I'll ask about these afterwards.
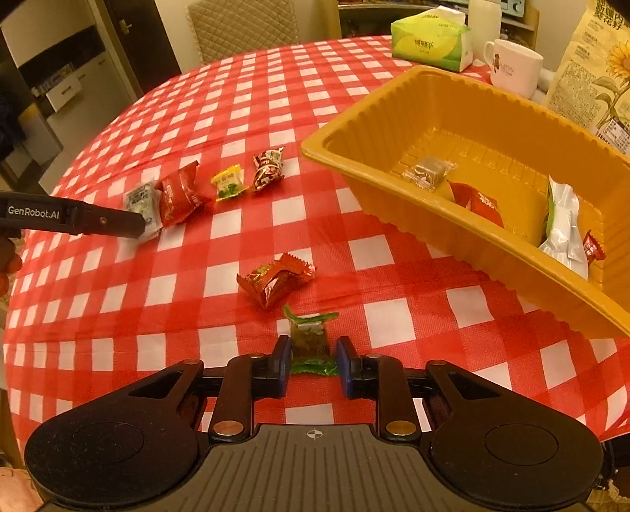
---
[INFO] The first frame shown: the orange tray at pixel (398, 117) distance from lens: 23.6 cm
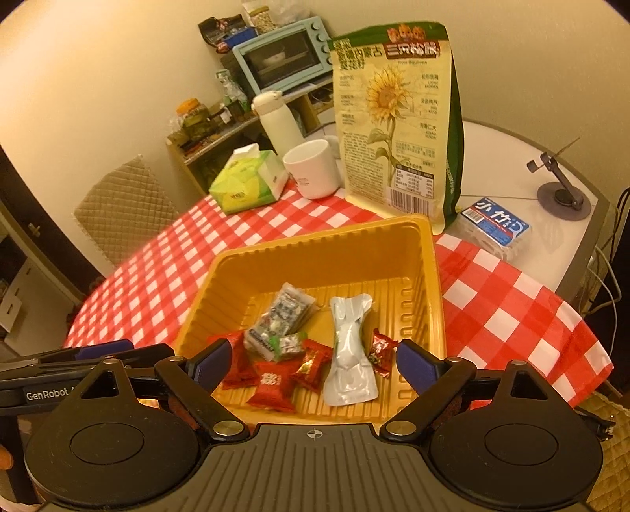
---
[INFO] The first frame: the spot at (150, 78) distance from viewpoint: 231.3 cm
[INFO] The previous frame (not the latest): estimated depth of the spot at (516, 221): 20.5 cm
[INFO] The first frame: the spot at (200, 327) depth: 19.4 cm
